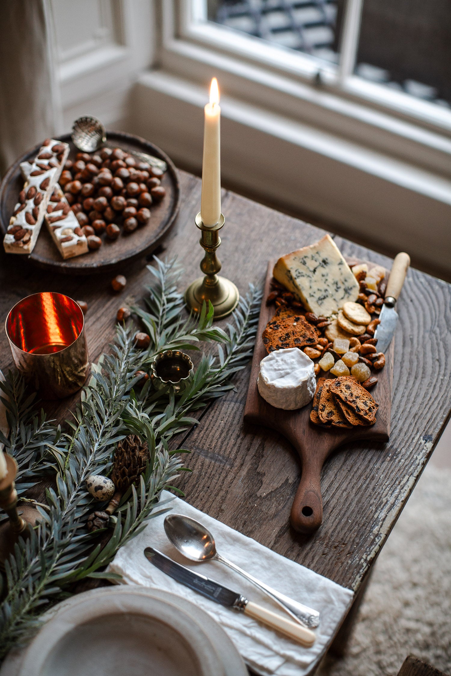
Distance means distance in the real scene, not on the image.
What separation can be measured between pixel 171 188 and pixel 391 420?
74 cm

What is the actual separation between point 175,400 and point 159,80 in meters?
1.85

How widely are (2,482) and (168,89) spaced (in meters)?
2.12

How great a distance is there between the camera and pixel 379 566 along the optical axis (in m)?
1.73

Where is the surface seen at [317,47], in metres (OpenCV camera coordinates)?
(0.41, -1.29, 2.57)

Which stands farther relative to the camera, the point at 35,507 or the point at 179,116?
the point at 179,116

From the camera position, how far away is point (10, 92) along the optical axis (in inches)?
66.6

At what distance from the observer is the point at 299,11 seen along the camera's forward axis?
103 inches

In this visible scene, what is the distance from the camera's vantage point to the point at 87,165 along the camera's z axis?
1.37 m

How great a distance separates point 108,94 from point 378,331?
1.80 metres

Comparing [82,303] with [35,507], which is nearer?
[35,507]

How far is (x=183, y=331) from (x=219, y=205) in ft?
0.83

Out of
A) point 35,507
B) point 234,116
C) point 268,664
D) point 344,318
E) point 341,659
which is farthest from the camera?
point 234,116

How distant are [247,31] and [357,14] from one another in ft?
2.01

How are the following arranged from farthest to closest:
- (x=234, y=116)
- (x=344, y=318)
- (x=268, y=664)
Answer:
1. (x=234, y=116)
2. (x=344, y=318)
3. (x=268, y=664)

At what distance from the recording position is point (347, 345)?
112 cm

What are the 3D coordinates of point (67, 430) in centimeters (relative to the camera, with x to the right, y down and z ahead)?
(-28, 16, 104)

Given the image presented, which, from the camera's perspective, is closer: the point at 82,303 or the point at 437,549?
the point at 82,303

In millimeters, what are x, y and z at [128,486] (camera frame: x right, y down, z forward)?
(-159, 244, 952)

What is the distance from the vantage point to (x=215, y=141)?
981 mm

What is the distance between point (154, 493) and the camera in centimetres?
92

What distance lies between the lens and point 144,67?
8.17 ft

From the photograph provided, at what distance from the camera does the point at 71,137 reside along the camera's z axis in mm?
1453
